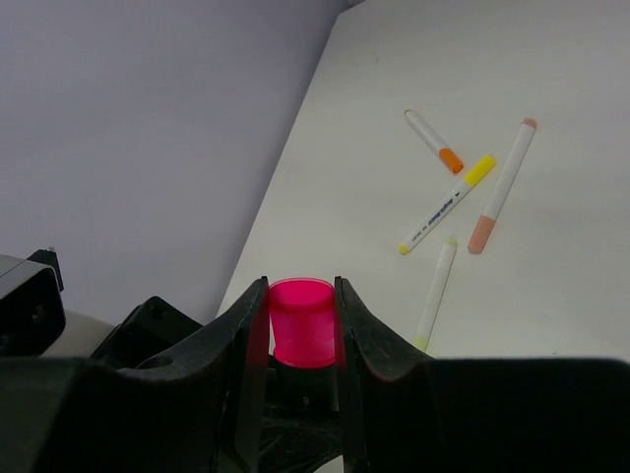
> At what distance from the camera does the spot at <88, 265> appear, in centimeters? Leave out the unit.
58.9
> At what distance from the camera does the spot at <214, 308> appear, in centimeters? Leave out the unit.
70.9
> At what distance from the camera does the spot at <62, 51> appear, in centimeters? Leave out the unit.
52.4
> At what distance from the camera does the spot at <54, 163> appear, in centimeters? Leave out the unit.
54.3
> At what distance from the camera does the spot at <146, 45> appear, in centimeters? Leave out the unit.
57.6
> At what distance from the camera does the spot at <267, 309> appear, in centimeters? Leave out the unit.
12.7
